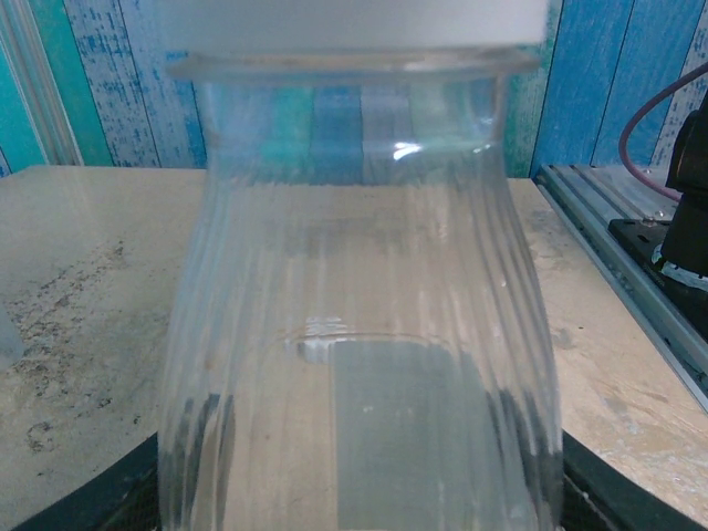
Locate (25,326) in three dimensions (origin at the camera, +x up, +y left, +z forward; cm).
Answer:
(-4.3, 23.3, 30.2)

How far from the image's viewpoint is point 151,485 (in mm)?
63

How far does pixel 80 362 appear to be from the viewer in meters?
0.270

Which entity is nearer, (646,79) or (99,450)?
(99,450)

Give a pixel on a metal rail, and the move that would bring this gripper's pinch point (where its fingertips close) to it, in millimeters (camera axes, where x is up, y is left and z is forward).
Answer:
[620, 254], offset (43, -238, 291)

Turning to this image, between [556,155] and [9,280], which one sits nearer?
[9,280]

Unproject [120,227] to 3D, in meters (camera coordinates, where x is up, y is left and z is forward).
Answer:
(0.040, 0.244, 0.443)

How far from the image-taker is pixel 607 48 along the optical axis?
53.6cm

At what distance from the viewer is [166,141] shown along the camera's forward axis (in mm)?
659

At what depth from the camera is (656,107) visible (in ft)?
1.837

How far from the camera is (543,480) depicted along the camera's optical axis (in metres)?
0.071

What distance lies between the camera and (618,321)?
0.997 ft

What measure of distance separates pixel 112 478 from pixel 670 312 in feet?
1.201

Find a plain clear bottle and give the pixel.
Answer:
[354, 333]

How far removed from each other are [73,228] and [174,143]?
0.865 feet

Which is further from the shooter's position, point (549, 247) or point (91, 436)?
point (549, 247)

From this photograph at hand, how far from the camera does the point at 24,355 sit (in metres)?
0.276

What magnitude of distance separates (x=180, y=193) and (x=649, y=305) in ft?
1.625

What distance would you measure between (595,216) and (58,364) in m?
0.498
